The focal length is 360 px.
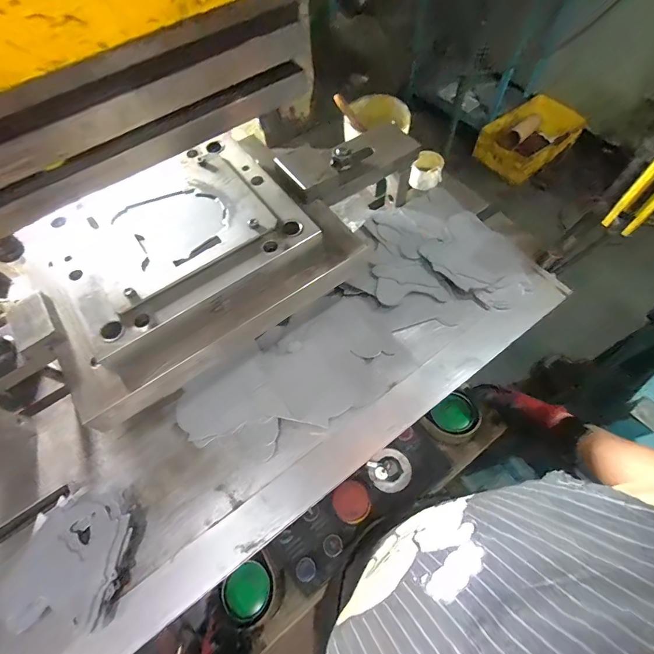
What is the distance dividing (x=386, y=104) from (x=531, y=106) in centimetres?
178.2

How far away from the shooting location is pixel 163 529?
0.518m

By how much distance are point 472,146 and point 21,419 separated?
242.1cm

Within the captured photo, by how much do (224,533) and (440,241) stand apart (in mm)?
612

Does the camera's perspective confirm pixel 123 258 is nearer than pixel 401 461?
Yes

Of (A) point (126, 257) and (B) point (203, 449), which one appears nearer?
(A) point (126, 257)

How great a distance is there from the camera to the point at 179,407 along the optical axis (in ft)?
1.911

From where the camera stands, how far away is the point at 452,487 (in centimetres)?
58.5

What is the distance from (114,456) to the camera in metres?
0.573

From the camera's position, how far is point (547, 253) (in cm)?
67.9

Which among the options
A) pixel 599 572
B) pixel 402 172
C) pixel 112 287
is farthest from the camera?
pixel 402 172

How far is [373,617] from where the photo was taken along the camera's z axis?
25.0cm

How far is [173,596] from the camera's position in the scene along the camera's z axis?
0.492 m

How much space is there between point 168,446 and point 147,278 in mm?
266

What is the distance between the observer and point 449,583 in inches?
9.21

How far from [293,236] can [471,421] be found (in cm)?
42.5

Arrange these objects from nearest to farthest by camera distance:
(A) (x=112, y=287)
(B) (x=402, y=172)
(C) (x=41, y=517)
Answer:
(A) (x=112, y=287) < (C) (x=41, y=517) < (B) (x=402, y=172)

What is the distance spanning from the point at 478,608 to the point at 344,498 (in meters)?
0.372

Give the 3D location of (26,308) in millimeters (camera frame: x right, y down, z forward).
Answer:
(-409, -26, 497)

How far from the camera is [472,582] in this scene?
224 mm

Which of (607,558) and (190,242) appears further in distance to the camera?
(190,242)

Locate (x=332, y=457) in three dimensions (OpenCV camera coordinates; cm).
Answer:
(0.8, 19.6, 54.8)

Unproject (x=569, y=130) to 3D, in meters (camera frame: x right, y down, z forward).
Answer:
(1.333, -1.077, 2.002)
